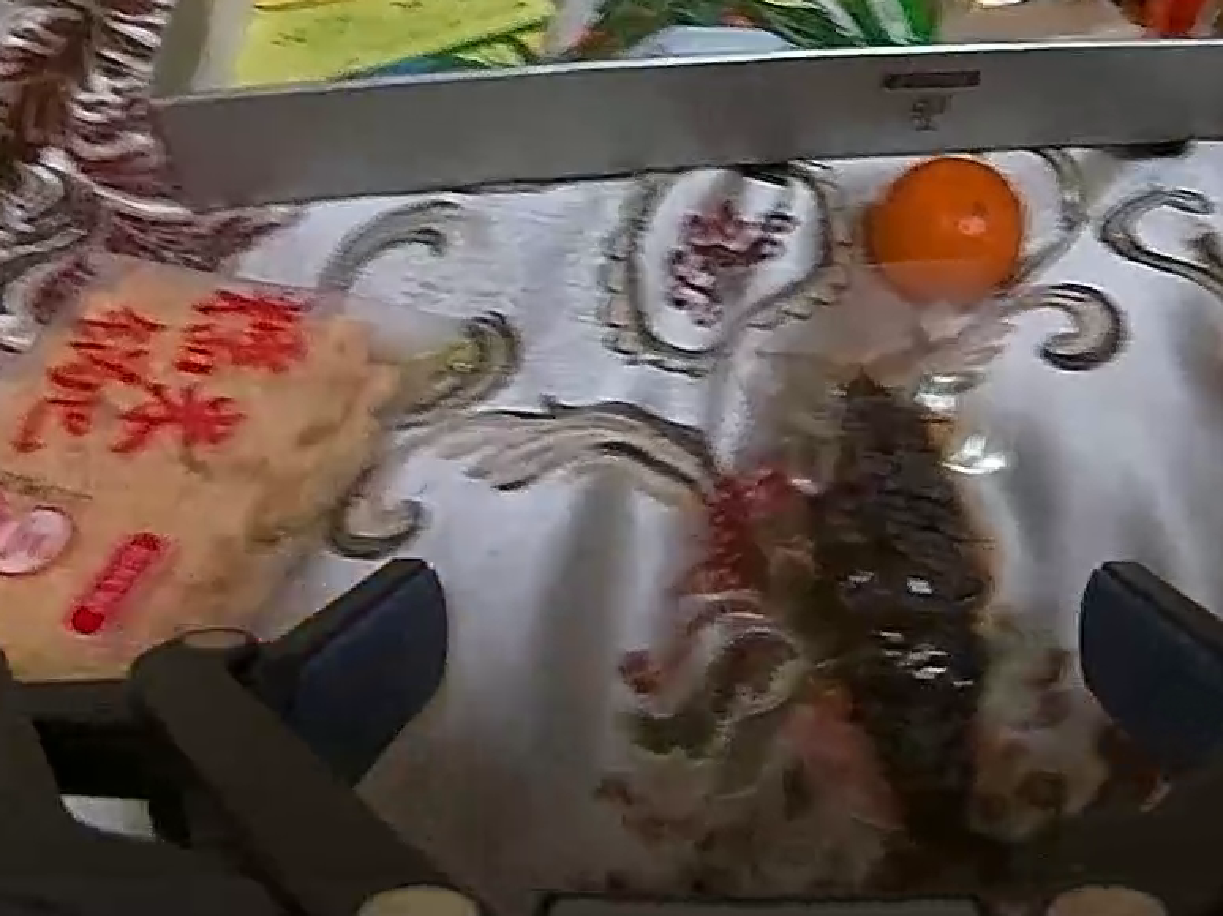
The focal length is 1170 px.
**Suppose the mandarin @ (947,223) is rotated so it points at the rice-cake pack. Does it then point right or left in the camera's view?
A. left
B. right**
A.

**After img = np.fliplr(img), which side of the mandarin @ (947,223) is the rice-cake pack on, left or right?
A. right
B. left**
A.

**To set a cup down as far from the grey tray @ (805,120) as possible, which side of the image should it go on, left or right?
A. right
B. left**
B.

